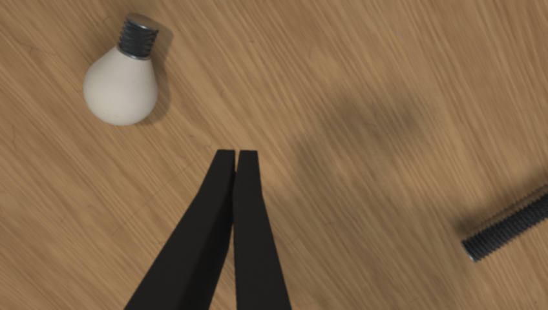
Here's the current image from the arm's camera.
For the log: distance between the surface at x=417, y=241 and the bolt located at x=506, y=229? No need to be exact. Answer in a sentence.
The surface at x=417, y=241 and the bolt located at x=506, y=229 sit about 0.05 metres from each other.
Compute the depth difference, the surface at x=479, y=307 minus the bolt located at x=506, y=229. No need to be exact. Answer in a sentence.
Subtracting the depth of the bolt located at x=506, y=229 from that of the surface at x=479, y=307 gives 0.05 metres.
Looking at this photo, is the bulb located at x=125, y=75 or the surface at x=123, y=245 farther from where the picture was taken? Answer in a sentence.
From the camera's viewpoint, the farther of the bulb located at x=125, y=75 and the surface at x=123, y=245 is the surface at x=123, y=245.
Camera-to-surface at x=36, y=281 range? No need to be exact. Answer in a sentence.
Looking through the camera, the surface at x=36, y=281 is about 0.33 metres away.
Depth estimate for the surface at x=99, y=38, please. No need to be exact. Answer in a sentence.
The surface at x=99, y=38 sits 0.26 metres from the camera.
Camera-wise, the surface at x=110, y=236 or the surface at x=461, y=42, which is closer? Answer in a sentence.
In the depth comparison of the surface at x=110, y=236 and the surface at x=461, y=42, the closer one is the surface at x=461, y=42.
Could you estimate how far the surface at x=417, y=241 is from the camera? No need to be exact. Answer in a sentence.
The surface at x=417, y=241 sits 0.30 metres from the camera.
